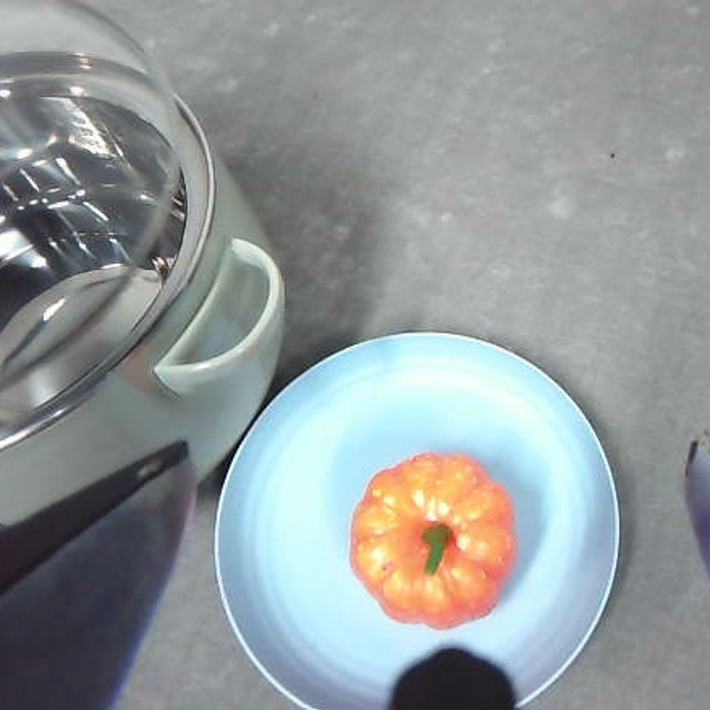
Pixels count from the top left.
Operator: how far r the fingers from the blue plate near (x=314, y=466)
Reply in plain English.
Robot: Right now, the blue plate near (x=314, y=466) is 28.0 centimetres from the gripper tips.
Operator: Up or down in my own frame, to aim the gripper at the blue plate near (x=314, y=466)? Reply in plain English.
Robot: To aim directly at the blue plate near (x=314, y=466), the end effector must shift, in its own frame, down.
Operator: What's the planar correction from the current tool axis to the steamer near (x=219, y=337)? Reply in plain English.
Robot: In the gripper's frame, pointing the fingers straight at the steamer near (x=219, y=337) calls for a shift of 10.0 centimetres to the left and 5.5 centimetres down.
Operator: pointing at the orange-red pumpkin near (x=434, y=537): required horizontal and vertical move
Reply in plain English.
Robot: The gripper is lined up with the orange-red pumpkin near (x=434, y=537) once it moves 0.3 centimetres to the left and 13.4 centimetres down.
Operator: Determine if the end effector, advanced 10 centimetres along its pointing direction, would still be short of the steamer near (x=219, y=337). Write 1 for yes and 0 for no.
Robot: 1
